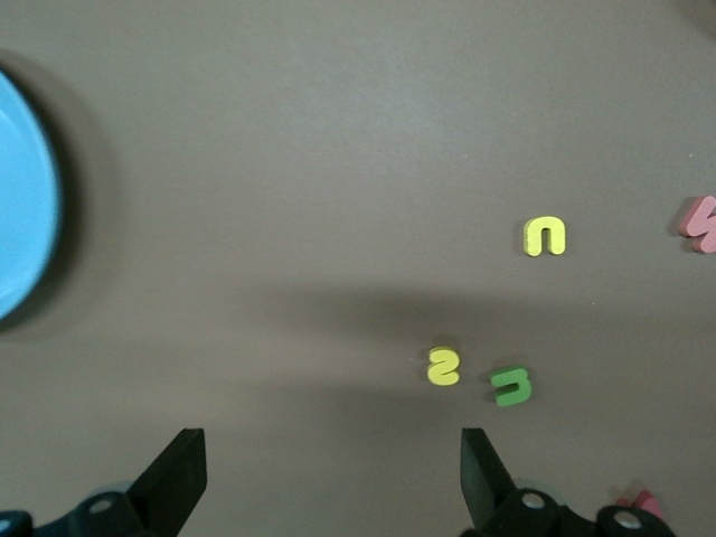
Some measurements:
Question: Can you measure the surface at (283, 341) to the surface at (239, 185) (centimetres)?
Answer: About 10.8 cm, straight-line.

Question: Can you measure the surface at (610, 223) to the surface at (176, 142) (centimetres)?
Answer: About 28.0 cm, straight-line.

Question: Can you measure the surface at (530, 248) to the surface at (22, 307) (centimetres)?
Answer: About 34.8 cm, straight-line.

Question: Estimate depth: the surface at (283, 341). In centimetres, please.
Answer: The depth is 29.6 cm.

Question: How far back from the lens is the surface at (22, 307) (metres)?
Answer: Roughly 0.304 m.

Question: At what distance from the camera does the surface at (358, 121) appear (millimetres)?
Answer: It's roughly 269 mm from the lens.

